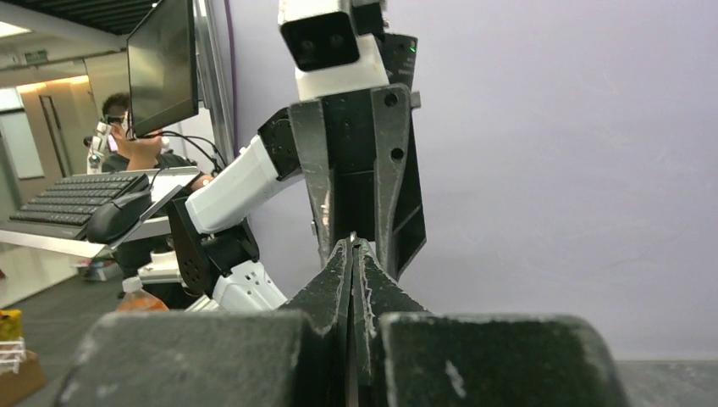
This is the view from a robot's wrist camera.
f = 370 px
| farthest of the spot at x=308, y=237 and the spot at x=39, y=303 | spot at x=39, y=303 |
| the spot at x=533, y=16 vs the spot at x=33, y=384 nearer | spot at x=533, y=16 |
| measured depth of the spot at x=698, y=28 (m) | 0.558 |
